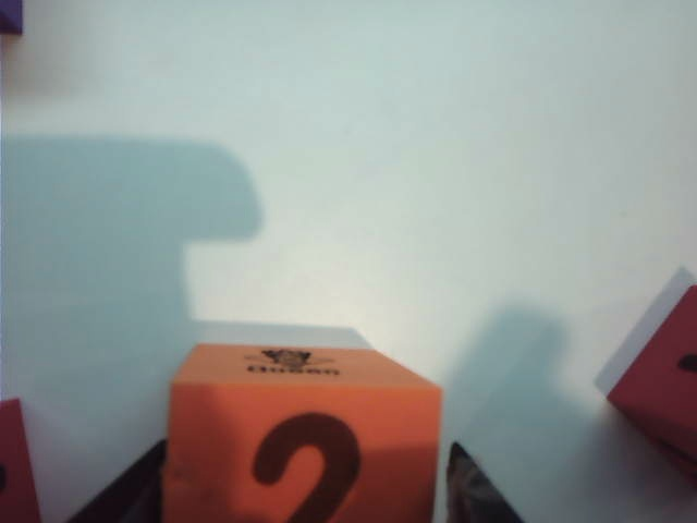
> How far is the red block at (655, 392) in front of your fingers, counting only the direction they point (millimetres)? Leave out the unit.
47
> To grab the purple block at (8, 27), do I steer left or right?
left
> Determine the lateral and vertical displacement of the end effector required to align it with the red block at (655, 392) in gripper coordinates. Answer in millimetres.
right: 97 / down: 26
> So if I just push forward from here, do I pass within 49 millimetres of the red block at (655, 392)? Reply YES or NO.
NO
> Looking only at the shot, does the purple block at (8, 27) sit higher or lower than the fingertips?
higher
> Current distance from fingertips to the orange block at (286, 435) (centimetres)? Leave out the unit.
1.2
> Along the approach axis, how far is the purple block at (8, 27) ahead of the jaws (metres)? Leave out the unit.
0.072
